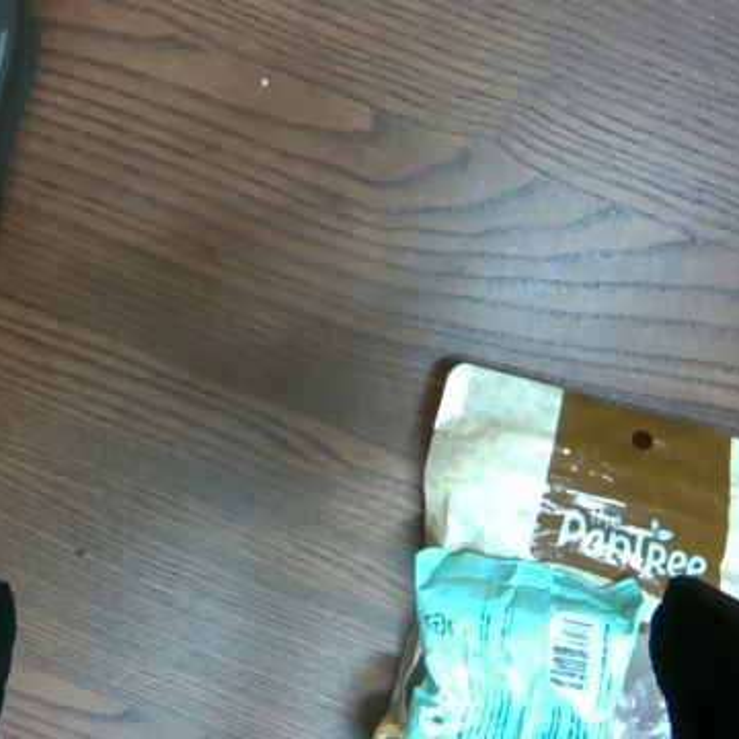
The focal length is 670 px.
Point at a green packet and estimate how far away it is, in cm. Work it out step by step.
Location: (528, 629)
Endpoints: (421, 643), (630, 654)
Apparent size = √((630 − 421)² + (654 − 643)²) = 209 px
Actual size ≈ 7.3 cm
Depth = focal length × actual size ÷ apparent size = 670 × 7.3 ÷ 209 = 23.4 cm
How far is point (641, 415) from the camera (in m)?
0.255
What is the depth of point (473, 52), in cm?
25.0
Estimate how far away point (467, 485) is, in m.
0.248
